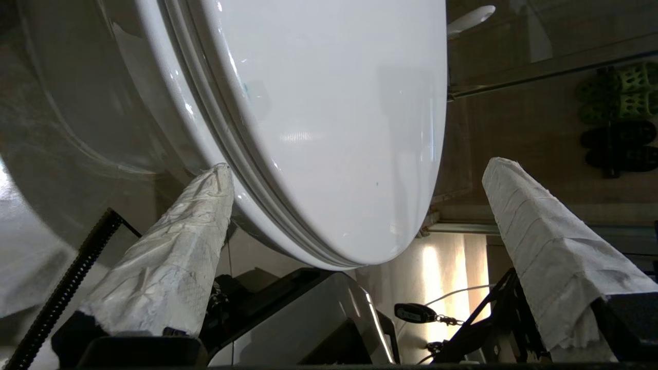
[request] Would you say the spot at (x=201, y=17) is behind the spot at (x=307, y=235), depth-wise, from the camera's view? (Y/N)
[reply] N.
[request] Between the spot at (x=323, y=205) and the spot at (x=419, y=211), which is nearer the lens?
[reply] The spot at (x=323, y=205).
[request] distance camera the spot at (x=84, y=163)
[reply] 0.53 m.
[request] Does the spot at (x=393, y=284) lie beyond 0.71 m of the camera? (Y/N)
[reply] Y.
